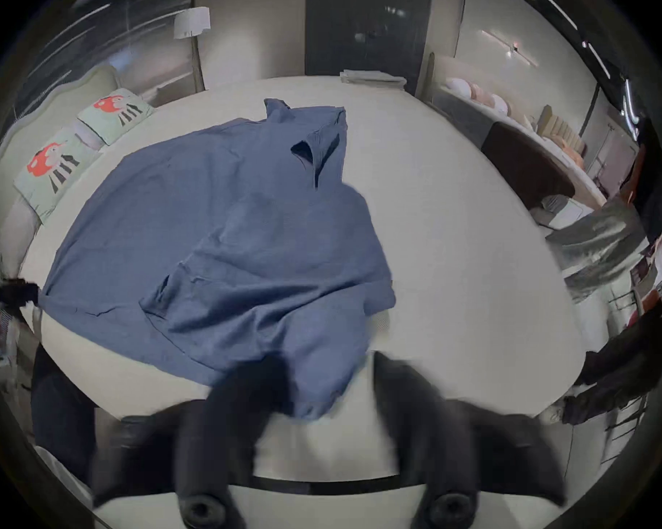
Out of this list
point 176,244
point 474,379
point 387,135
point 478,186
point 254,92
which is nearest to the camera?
point 474,379

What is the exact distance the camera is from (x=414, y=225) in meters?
0.222

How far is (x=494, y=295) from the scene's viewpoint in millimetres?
183

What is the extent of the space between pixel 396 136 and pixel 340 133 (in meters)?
0.129

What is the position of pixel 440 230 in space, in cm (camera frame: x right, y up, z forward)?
(13.1, 4.1, 22.3)

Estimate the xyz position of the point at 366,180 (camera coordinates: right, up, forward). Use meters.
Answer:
(0.048, 0.114, 0.260)

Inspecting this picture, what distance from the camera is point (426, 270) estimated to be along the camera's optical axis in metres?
0.193

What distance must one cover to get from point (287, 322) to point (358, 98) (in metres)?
0.755

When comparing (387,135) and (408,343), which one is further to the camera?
(387,135)

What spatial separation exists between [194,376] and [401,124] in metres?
0.628

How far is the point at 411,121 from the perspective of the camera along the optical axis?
45.8 centimetres

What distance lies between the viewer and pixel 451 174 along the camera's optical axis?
306mm

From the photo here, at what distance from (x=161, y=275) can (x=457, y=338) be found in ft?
0.988

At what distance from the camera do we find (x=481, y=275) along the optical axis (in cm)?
19.6

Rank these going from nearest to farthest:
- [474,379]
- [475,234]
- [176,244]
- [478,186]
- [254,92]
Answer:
[474,379] < [176,244] < [475,234] < [478,186] < [254,92]

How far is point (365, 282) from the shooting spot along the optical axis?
0.568 feet

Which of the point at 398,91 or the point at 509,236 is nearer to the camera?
the point at 509,236

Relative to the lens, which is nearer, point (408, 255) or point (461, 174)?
point (408, 255)

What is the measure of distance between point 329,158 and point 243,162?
0.424ft

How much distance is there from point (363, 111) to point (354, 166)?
1.082 feet

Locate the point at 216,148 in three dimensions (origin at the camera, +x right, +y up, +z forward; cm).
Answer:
(-20.3, 20.6, 29.1)

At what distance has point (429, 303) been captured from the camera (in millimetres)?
175

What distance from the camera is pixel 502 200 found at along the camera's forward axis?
0.947ft
